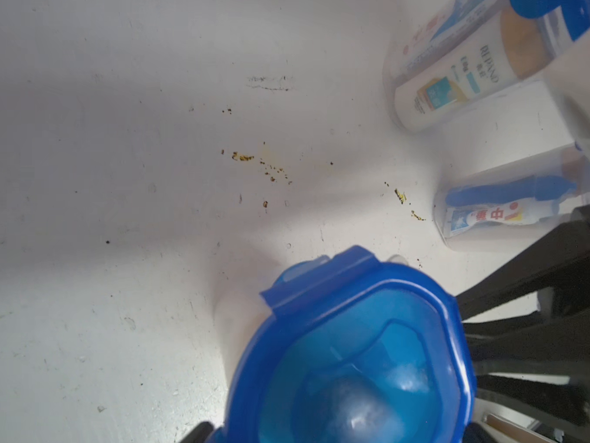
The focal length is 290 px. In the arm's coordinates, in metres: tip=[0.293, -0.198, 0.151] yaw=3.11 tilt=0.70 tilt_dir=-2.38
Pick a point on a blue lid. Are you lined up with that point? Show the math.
Blue lid: at (350, 302)
Where the gripper would land if lowered straight down: (231, 340)
Offset right in the image ≈ 0.001 m
Offset up in the image ≈ 0.040 m
Image right, in the arm's axes = (cos(yaw), sin(yaw)) = (cos(3.11), sin(3.11)) = (-1.000, 0.032)
Image up, in the arm's axes = (-sin(yaw), cos(yaw)) = (-0.032, -1.000)
Move = offset right × image right + offset up × image up = 0.001 × (-1.000, 0.032) + 0.040 × (-0.032, -1.000) = (-0.002, -0.040) m
Target = tip + move = (0.293, -0.198) + (-0.002, -0.040) = (0.291, -0.238) m
Distance to move = √((-0.002)² + (-0.040)²) = 0.040 m
Lined up (within 0.02 m)? 0.040 ≥ 0.02, so no
